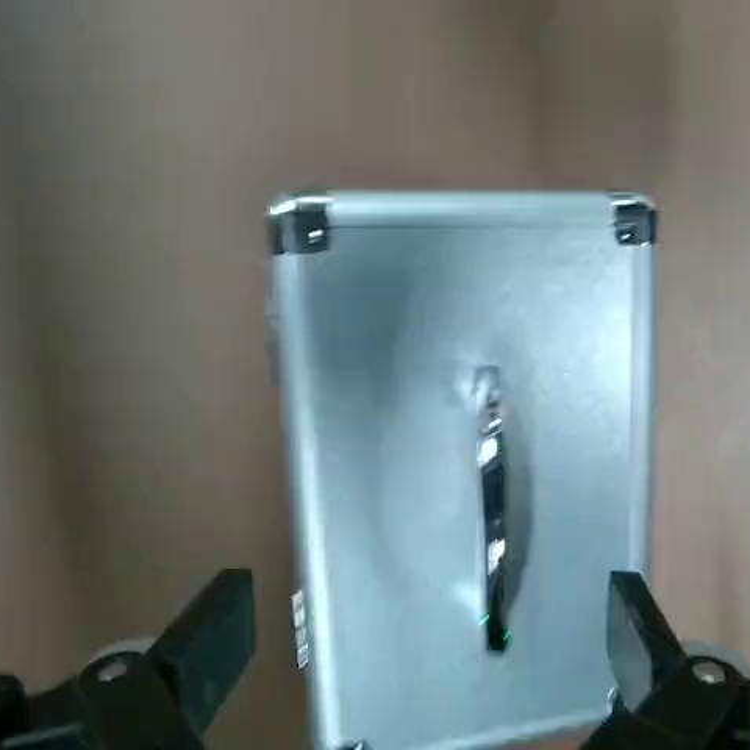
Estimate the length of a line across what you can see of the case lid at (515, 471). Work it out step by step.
True size ≈ 15.8 cm
Opposite edges: (291, 471), (652, 471)
Size in the image = 652 - 291 = 361 px
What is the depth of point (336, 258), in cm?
22.3
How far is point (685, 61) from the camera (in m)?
0.408
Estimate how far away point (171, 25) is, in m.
0.335
